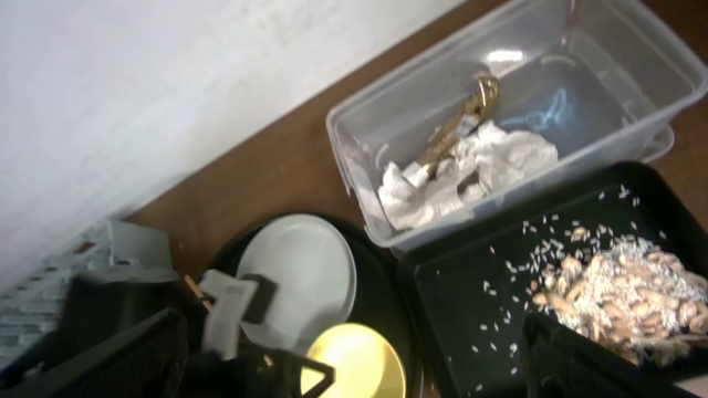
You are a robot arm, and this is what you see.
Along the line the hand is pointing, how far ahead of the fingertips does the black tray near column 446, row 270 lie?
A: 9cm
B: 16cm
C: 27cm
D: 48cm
C

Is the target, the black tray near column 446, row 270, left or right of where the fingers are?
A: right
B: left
A

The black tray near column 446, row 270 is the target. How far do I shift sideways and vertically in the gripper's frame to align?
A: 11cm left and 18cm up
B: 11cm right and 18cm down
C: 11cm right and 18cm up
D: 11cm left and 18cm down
B

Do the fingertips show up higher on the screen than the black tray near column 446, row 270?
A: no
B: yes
A

